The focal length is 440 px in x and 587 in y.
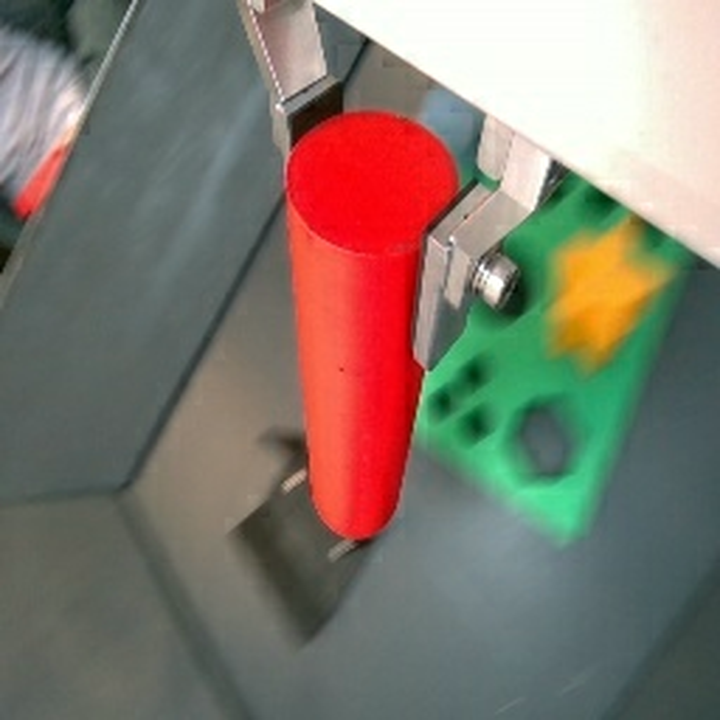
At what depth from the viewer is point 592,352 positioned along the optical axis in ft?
1.034

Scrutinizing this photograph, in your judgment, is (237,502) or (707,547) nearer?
(707,547)

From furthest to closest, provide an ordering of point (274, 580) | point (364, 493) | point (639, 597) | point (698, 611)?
point (274, 580), point (639, 597), point (698, 611), point (364, 493)

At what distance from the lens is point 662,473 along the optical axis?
1.153ft

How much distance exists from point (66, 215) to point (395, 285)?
51.5 cm

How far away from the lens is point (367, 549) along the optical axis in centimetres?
44.0

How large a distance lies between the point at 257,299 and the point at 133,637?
326mm

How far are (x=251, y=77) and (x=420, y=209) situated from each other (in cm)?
45.2

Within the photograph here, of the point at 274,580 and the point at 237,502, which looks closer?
the point at 274,580

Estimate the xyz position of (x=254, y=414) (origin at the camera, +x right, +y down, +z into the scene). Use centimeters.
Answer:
(-11.5, 4.9, 51.8)

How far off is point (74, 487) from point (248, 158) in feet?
1.299

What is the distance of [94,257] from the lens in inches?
20.06

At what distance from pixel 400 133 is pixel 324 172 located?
2.7 cm

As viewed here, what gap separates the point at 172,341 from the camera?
54.7cm

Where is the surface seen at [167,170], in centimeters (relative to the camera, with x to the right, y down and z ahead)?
(-21.2, -16.4, 50.2)

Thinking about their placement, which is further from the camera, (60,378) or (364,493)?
(60,378)

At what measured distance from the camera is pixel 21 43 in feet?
2.509

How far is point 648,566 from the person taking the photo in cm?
34.8

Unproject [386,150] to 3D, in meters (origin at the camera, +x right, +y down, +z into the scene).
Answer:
(0.010, -0.047, 0.131)

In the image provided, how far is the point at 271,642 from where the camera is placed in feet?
1.561

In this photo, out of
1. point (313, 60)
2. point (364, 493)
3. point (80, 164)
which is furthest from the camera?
point (80, 164)

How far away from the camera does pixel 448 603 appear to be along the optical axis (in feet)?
1.335

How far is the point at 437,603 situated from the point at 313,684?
0.150 m
